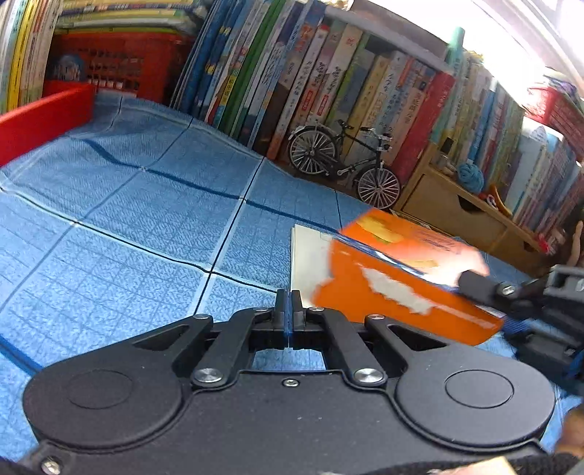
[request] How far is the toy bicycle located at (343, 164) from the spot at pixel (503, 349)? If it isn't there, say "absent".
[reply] approx 320 millimeters
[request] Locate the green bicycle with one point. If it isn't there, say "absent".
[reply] absent
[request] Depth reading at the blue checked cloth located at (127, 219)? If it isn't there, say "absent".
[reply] Roughly 178 millimeters from the viewpoint.
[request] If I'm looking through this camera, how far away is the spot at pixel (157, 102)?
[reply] Roughly 298 millimeters.
